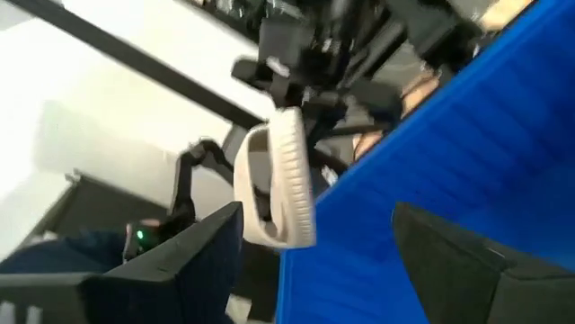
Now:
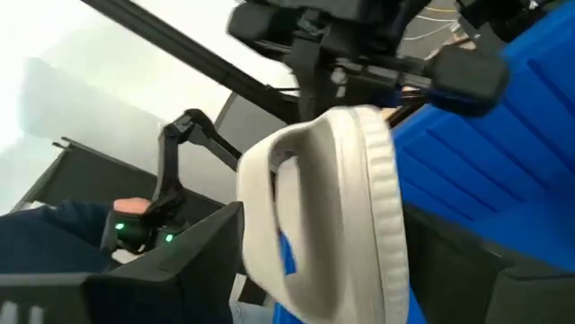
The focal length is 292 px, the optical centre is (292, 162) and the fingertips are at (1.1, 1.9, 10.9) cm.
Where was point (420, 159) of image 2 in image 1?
[391, 173]
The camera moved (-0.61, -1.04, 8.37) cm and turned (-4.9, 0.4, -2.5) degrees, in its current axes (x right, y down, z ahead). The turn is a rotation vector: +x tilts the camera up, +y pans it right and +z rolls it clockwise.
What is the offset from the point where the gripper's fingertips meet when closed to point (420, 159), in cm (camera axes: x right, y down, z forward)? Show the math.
Match in image 1: (391, 173)
Lens distortion: small
Corrected for the turn = (391, 173) rotated by (4.9, -0.4, 2.5) degrees = (389, 152)
Parallax in x = 389 - 420 = -31 px
Pixels from centre = 389 - 292 = 97 px
Depth = (focal length × move right - pixels from centre × move ahead) / parallax = (292 × (-0.61) - 97 × 8.37) / (-31) = (-178.12 - 811.89) / (-31) = -990.01 / (-31) = 31.9 cm
Right of the camera = (x - centre x) × depth / focal length = (420 - 292) × 31.9 / 292 = 14.0 cm
Down from the camera = (y - centre y) × depth / focal length = (159 - 162) × 31.9 / 292 = -0.3 cm
Offset = (right, down, depth) - fingertips = (14.0, -0.3, 31.9) - (1.1, 1.9, 10.9) = (12.9, -2.2, 21.0) cm
Between the fingers? no
